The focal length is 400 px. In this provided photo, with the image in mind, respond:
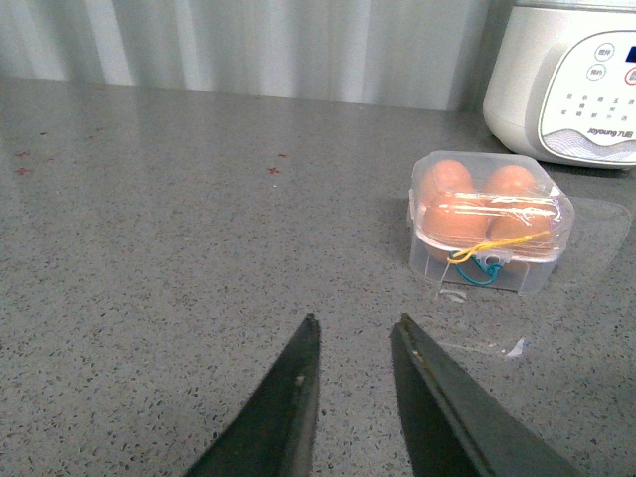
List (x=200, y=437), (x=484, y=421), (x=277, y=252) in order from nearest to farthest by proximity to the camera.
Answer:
(x=484, y=421)
(x=200, y=437)
(x=277, y=252)

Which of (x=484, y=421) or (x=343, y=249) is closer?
(x=484, y=421)

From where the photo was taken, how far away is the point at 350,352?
22.4 centimetres

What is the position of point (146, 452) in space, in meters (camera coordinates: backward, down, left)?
(-0.171, 0.091, 0.075)

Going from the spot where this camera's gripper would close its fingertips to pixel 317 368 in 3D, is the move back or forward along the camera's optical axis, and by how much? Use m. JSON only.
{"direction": "back", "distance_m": 0.020}

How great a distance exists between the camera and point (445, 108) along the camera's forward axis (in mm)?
713

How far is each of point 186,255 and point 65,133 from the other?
1.133 feet

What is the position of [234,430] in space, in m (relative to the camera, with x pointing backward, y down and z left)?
(-0.062, 0.029, 0.013)

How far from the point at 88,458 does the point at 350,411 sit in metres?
0.12

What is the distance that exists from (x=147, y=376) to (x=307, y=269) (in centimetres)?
12.5

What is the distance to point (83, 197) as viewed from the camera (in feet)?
1.19

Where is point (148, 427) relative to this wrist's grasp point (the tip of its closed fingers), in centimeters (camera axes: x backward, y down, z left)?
(-7.9, 6.3, 8.6)

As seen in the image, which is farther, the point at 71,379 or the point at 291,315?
the point at 291,315

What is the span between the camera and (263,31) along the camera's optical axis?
0.68 metres

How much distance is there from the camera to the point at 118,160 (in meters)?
0.44

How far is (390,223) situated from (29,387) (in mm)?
272

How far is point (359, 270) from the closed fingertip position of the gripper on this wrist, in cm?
18.7

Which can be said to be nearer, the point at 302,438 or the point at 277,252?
the point at 302,438

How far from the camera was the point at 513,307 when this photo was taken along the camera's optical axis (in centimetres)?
26.4

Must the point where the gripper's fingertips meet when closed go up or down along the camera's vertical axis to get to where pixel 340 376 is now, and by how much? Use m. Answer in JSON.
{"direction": "down", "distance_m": 0.048}

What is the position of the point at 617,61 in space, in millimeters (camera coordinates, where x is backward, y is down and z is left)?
(-398, -186, -304)

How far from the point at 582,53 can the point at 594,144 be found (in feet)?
0.33

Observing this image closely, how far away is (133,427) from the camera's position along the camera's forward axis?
7.10 inches

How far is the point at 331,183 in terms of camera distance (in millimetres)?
415

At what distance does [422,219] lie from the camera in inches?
11.05

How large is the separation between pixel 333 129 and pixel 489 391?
45.1cm

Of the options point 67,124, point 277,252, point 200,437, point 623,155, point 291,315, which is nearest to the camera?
point 200,437
